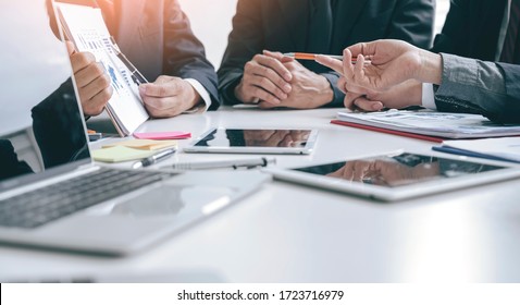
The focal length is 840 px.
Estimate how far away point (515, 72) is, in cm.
163.3
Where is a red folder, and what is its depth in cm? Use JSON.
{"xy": [388, 131], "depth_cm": 155.3}
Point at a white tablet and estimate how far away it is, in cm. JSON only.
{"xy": [255, 142], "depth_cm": 141.6}
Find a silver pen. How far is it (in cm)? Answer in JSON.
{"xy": [225, 165], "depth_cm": 122.9}
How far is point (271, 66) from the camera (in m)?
2.078
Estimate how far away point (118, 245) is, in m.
0.906
